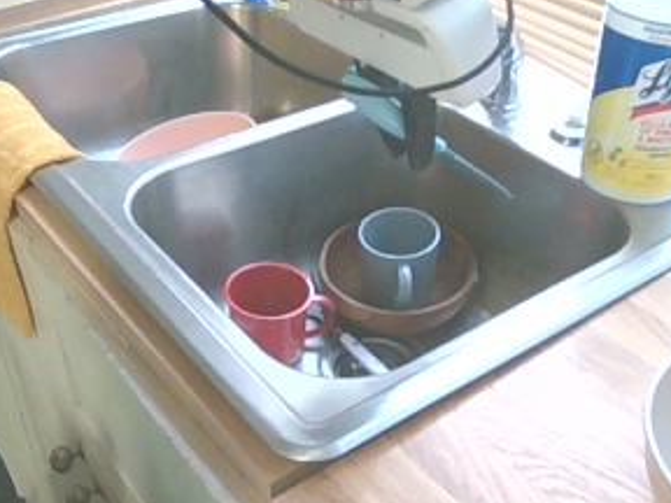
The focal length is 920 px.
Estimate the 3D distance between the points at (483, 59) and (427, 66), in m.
0.039
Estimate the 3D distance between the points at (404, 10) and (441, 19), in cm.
2.6
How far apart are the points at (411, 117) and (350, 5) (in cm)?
9.1
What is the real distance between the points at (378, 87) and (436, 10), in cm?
13.9
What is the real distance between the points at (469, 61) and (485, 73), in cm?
1.8
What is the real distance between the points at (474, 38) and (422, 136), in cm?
13.3
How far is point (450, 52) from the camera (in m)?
0.563
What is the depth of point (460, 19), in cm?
55.9
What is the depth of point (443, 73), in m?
0.587
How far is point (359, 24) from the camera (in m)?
0.640
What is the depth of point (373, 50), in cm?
64.4
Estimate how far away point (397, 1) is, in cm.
55.5
